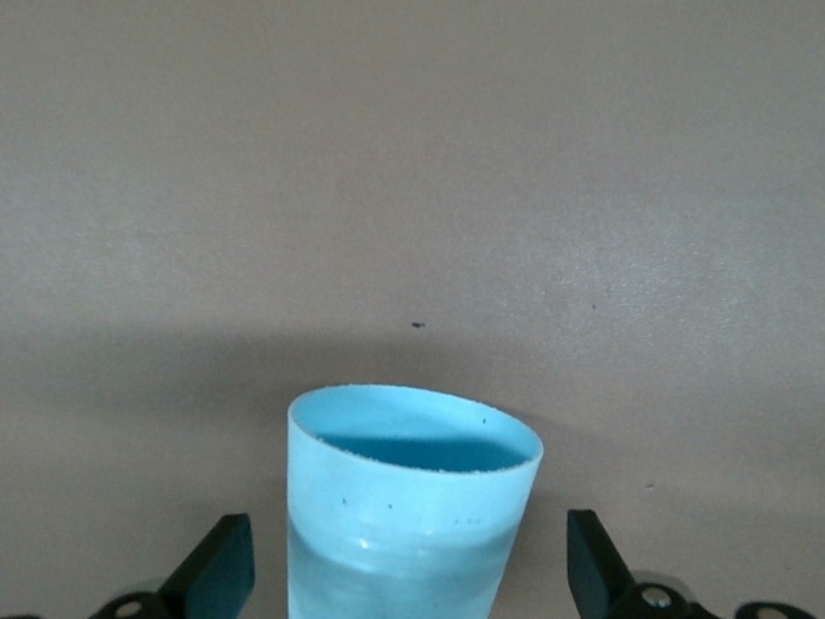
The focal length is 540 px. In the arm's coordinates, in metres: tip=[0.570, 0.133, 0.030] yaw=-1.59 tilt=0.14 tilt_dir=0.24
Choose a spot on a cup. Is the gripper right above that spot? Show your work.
Cup: pixel (406, 535)
Where the gripper would land: (410, 522)
Offset right in the picture ≈ 0.003 m
Offset up in the picture ≈ 0.009 m, ignoring height (the point only appears below the landing spot because of the viewpoint)
Picture right, in the arm's axes = (cos(yaw), sin(yaw)) = (cos(-1.59), sin(-1.59)) = (-0.019, -1.000)
Picture up, in the arm's axes = (-sin(yaw), cos(yaw)) = (1.000, -0.019)
Move = offset right * picture right + offset up * picture up = 0.003 * (-0.019, -1.000) + 0.009 * (1.000, -0.019) = (0.009, -0.003) m
New position = tip + move = (0.570, 0.133) + (0.009, -0.003) = (0.579, 0.130) m
Distance to move = sqrt(0.009^2 + (-0.003)^2) = 0.009 m
Lined up (within 0.02 m)? 0.009 < 0.02, so yes
